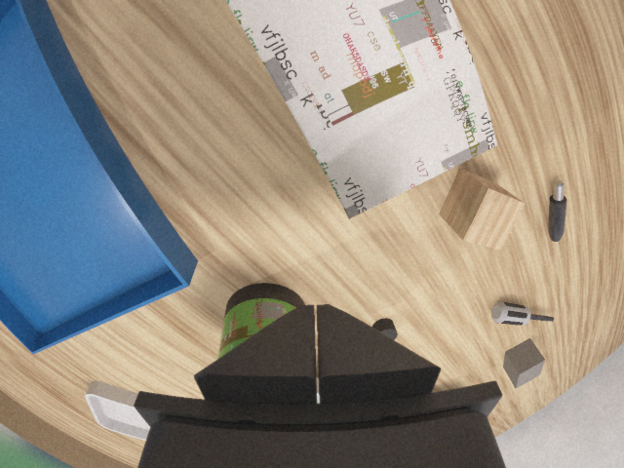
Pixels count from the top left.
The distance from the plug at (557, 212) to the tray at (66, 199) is 327mm.
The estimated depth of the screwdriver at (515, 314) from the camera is 217mm.
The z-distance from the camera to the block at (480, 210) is 147mm.
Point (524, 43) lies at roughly 130mm from the camera.
